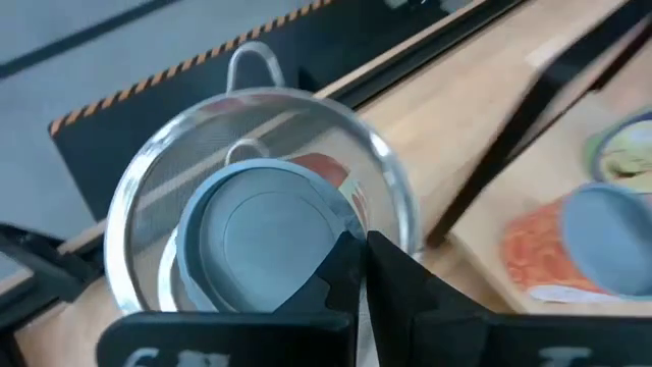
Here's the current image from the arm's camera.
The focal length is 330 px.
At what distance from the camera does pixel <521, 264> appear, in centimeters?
20.5

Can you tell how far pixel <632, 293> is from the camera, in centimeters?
16.3

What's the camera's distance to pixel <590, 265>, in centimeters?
16.8

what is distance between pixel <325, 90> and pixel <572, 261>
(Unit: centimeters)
21.7

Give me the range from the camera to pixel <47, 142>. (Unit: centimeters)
106.7

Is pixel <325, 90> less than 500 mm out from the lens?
yep

